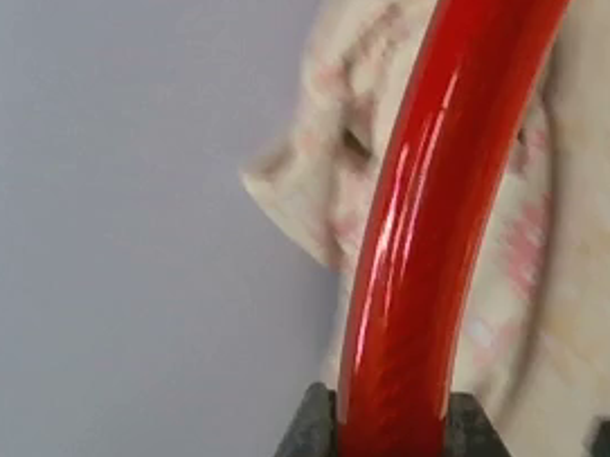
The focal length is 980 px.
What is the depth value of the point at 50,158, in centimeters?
Roughly 67 centimeters
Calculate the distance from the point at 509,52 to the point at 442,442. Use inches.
Roughly 2 inches
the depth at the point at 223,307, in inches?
Roughly 29 inches
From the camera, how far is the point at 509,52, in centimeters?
Roughly 10 centimeters
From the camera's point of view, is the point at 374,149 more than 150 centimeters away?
No
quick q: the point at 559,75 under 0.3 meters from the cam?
No
